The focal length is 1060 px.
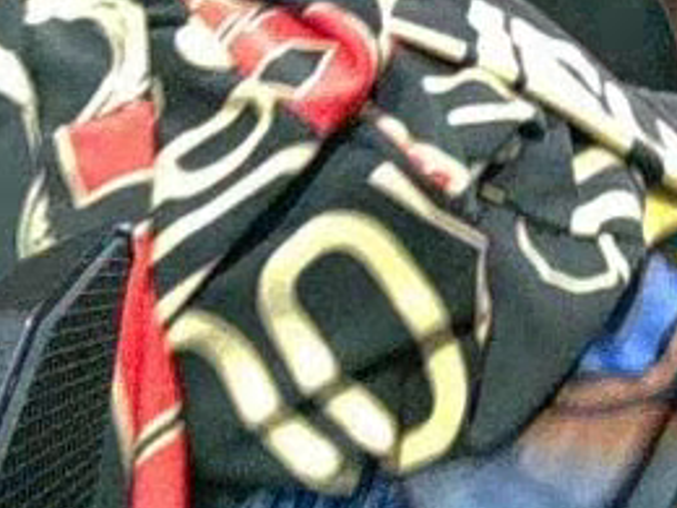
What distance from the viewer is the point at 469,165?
241 millimetres

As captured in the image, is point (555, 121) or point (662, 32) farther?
point (662, 32)

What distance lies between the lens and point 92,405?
9.9 cm

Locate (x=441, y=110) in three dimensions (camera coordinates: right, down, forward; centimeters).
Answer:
(2.4, -3.4, 24.8)

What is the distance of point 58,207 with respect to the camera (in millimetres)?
227

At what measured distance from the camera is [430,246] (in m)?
0.222

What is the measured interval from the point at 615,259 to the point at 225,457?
0.330 ft

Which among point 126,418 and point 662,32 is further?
point 662,32

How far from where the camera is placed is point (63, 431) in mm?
91

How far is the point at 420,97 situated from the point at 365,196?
0.036 meters

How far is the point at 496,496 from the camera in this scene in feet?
0.728

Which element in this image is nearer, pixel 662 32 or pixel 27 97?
pixel 27 97

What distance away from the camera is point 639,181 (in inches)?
10.92

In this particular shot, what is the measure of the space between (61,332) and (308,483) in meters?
0.135

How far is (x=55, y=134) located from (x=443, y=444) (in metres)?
0.107

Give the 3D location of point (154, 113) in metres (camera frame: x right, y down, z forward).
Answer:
(-0.042, -0.032, 0.239)

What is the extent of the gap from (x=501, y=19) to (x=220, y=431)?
0.143 m

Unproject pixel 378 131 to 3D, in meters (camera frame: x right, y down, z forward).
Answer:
(0.009, -0.027, 0.230)

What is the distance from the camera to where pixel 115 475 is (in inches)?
8.45

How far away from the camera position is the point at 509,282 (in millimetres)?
236

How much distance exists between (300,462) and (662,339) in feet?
0.286
